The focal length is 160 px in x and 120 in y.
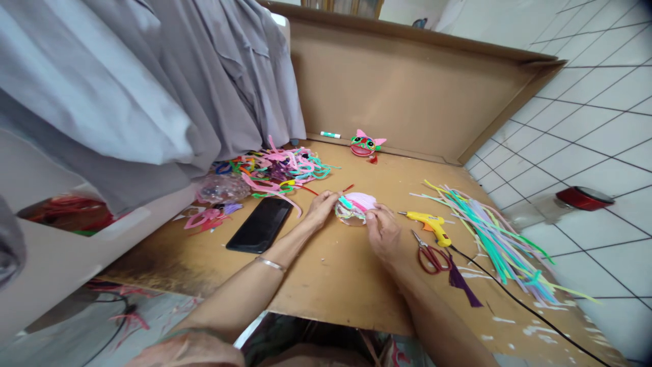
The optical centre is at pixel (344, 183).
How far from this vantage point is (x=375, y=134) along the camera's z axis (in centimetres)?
76.6

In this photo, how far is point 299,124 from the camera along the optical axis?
589mm

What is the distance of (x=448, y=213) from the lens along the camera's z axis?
496 millimetres

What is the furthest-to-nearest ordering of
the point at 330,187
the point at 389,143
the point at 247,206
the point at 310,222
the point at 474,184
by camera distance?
1. the point at 389,143
2. the point at 474,184
3. the point at 330,187
4. the point at 247,206
5. the point at 310,222

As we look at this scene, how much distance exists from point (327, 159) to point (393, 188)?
30.3 cm

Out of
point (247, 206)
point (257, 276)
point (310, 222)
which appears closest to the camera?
point (257, 276)

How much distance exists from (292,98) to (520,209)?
850 millimetres

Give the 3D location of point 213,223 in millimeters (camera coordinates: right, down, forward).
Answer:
(-297, 121, 362)

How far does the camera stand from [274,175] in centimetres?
45.8

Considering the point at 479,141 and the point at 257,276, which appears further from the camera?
the point at 479,141

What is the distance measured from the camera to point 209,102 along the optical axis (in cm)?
28.2

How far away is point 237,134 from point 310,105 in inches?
18.42

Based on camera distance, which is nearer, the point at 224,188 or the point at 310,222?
the point at 310,222

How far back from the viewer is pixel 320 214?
32.3cm

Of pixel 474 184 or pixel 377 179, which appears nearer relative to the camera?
pixel 377 179

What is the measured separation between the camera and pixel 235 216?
379 mm

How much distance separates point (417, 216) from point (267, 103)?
21.98 inches

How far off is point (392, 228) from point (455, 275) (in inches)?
8.90

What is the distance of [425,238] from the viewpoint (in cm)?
39.7

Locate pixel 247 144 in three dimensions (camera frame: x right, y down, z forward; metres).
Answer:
(-0.257, -0.138, 0.421)

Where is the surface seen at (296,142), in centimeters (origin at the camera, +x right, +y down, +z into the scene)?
(-21.7, -24.7, 71.6)

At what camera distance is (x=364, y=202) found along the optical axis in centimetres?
35.1

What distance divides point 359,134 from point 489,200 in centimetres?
59.3
